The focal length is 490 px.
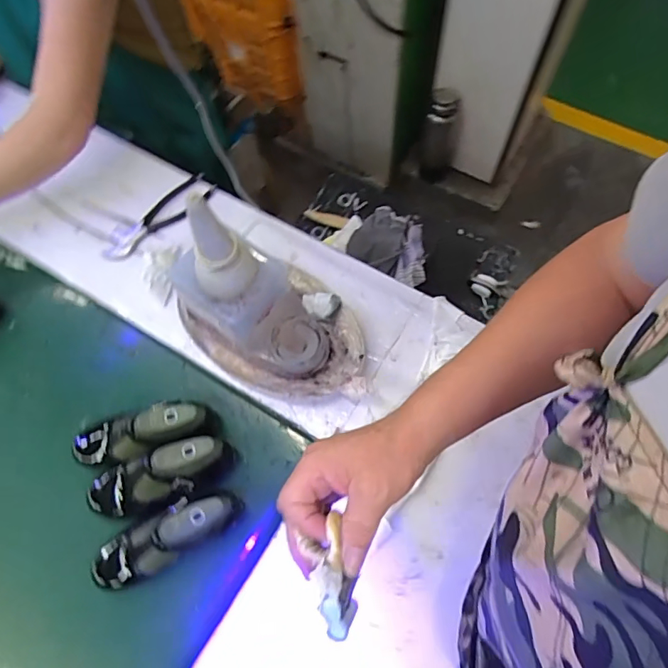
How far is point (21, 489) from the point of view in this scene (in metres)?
0.715

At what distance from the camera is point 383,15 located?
1144 millimetres

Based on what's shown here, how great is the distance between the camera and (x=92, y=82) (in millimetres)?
776

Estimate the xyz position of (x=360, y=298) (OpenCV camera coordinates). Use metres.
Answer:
(0.038, -0.051, 0.696)

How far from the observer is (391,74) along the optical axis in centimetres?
128.7

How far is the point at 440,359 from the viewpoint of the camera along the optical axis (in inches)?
25.53

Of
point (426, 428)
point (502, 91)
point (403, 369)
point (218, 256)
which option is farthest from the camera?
point (502, 91)

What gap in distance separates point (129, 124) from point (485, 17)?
827 mm

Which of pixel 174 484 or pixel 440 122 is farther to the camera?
pixel 440 122

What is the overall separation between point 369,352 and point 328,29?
0.994 metres

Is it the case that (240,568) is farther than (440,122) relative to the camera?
No

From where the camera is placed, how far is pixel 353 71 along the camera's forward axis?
133.2cm

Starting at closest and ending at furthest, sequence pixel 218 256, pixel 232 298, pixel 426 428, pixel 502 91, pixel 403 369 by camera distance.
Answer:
pixel 426 428 → pixel 218 256 → pixel 232 298 → pixel 403 369 → pixel 502 91

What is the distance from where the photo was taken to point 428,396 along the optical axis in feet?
1.285

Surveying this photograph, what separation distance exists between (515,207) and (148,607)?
1491mm

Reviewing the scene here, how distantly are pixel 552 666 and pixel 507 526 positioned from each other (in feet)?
0.248

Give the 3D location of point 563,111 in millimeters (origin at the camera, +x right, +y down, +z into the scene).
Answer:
(775, -751, 1656)

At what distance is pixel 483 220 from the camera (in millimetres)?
1571

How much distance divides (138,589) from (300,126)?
4.652ft

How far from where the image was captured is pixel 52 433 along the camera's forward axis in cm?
73.4

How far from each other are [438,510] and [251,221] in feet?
1.613

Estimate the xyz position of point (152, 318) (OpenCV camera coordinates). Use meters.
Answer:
(-0.261, -0.022, 0.704)

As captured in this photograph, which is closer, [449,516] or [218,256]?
[218,256]
